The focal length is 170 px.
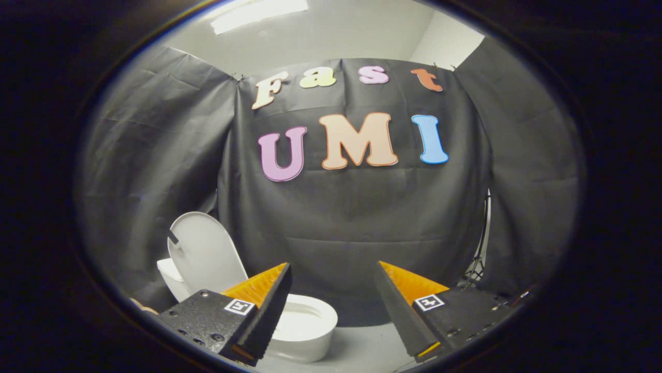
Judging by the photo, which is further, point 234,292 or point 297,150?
point 297,150

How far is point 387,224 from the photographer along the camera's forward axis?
56.9cm

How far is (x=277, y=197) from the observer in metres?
0.671

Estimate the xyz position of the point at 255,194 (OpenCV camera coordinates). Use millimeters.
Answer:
(-366, 24, 700)

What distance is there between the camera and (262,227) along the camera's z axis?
0.682 metres

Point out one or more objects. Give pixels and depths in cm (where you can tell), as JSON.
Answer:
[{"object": "pale floor", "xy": [362, 352]}, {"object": "stand", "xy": [478, 269]}, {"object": "white toilet", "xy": [302, 327]}, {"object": "black cloth wall", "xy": [362, 217], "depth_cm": 59.2}, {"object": "bright ceiling light", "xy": [258, 13]}, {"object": "toilet lid", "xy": [207, 254]}]

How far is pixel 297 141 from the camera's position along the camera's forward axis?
66.8 cm

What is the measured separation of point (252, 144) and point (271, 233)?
504mm

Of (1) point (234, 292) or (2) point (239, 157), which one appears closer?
(1) point (234, 292)

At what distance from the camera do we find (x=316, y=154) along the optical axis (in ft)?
2.137

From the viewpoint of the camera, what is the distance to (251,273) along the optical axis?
2.228 feet

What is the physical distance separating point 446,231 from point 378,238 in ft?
0.898

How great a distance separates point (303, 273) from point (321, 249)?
0.166 meters

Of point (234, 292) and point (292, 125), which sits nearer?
point (234, 292)

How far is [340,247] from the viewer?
0.598m

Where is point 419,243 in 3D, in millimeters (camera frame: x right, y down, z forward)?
(311, 230, 535)

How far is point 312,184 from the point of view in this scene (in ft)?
2.119

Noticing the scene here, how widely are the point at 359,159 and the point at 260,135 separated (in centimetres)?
50.8
